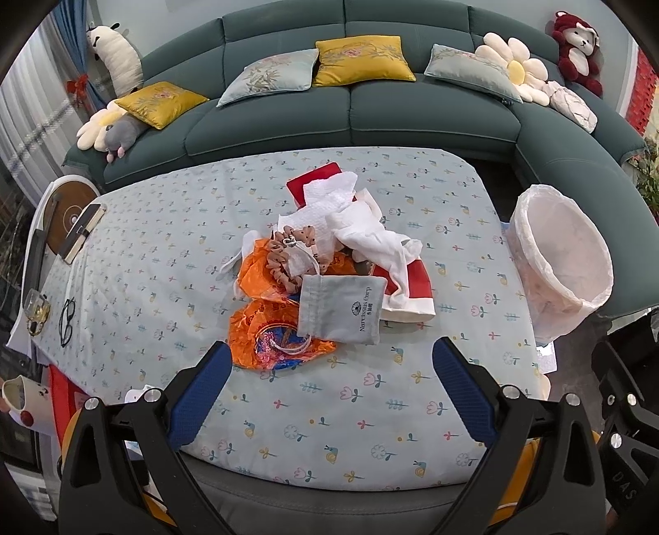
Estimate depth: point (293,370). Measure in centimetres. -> About 27.0 cm
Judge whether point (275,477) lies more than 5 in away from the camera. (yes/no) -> Yes
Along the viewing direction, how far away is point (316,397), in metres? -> About 0.251 m
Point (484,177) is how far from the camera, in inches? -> About 40.1 in
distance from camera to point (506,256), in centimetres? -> About 31.4 cm
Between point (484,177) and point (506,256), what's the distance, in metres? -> About 0.954 m
